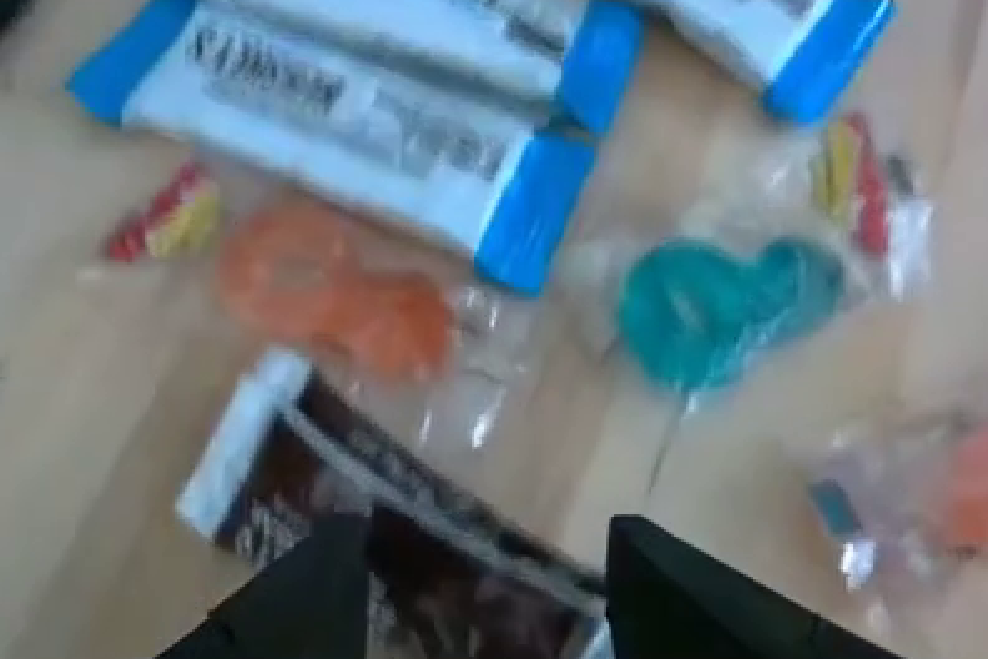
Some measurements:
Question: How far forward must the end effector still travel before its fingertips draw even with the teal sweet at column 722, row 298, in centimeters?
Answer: ~4.1 centimeters

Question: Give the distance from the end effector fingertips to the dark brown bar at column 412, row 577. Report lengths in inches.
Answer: ~0.6 inches

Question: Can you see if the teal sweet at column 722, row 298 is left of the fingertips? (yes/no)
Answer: No

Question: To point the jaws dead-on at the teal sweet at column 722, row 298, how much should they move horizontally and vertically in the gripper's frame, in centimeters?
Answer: Right by 3.9 centimeters / up by 2.7 centimeters

